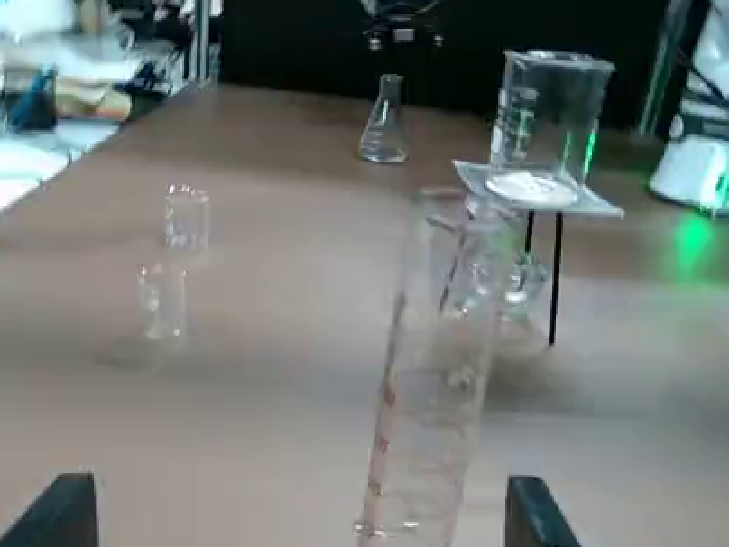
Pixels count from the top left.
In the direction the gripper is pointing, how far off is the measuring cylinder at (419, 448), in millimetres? 53 millimetres
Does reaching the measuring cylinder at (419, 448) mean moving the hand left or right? Right
